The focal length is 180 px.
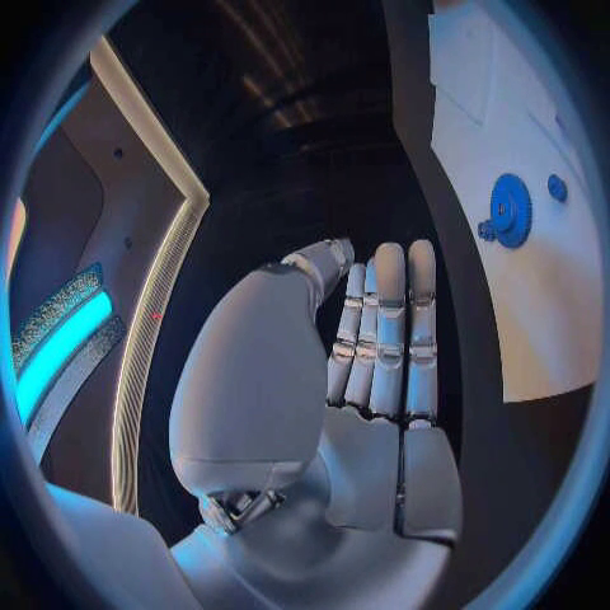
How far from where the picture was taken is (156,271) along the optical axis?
32.26 inches

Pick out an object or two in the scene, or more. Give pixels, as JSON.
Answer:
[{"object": "gear", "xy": [511, 210]}]
